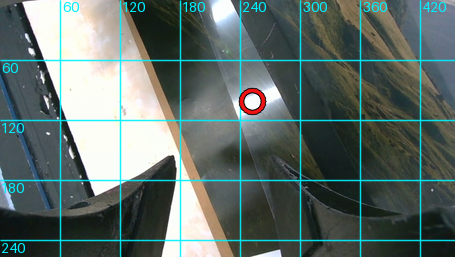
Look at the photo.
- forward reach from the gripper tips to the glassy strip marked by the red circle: 4 cm
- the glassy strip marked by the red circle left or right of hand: right
